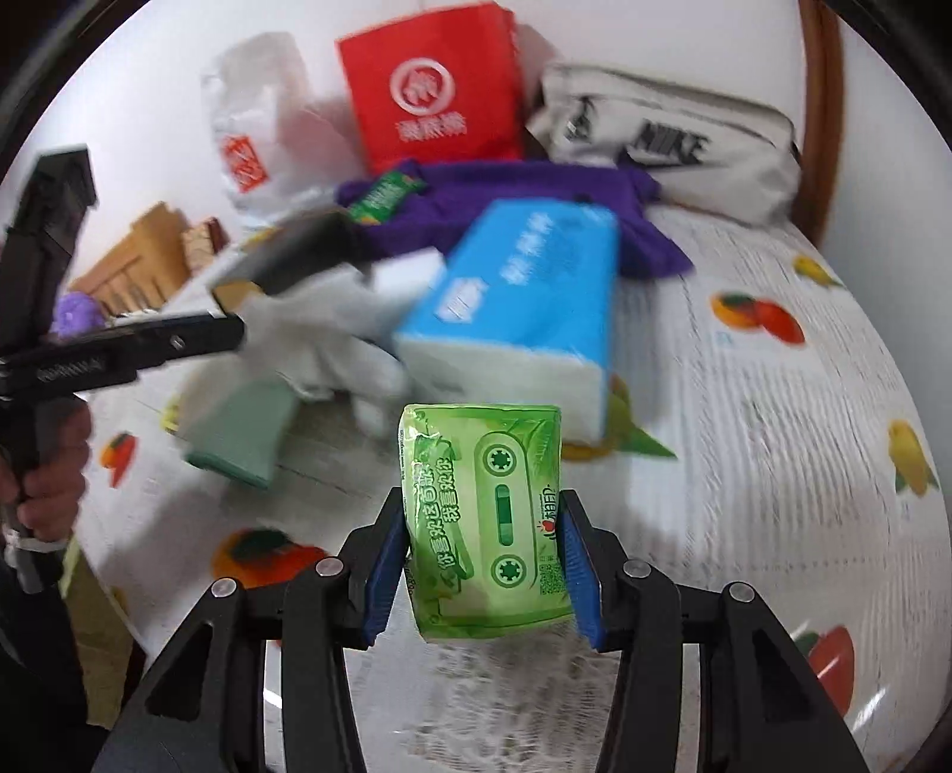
the grey Nike bag at (719,154) distance to camera - 282 millimeters.
the green tissue pack at (477,468) breadth - 43 millimeters.
the purple towel at (623,186) depth value - 317 millimeters.
the green tissue pack at (477,468) z-depth - 106 millimeters.
